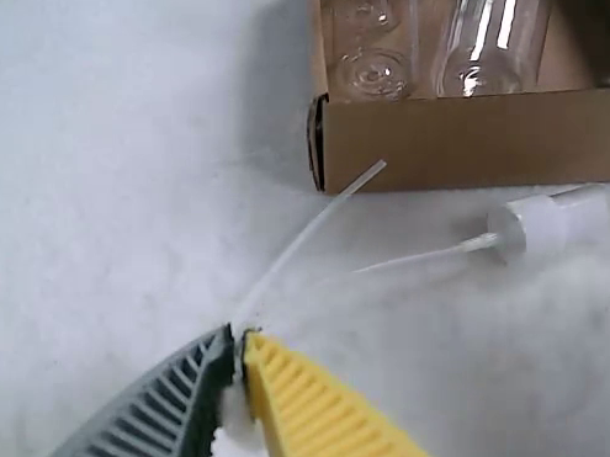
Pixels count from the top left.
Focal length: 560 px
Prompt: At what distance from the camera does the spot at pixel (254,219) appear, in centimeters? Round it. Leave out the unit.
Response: 25

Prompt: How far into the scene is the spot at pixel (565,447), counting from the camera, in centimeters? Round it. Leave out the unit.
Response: 19

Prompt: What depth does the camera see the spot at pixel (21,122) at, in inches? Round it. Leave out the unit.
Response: 11

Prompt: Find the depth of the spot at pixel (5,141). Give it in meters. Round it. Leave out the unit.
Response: 0.27

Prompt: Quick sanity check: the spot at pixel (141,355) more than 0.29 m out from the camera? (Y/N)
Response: N

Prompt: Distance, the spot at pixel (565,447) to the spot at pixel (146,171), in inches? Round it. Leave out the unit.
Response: 8

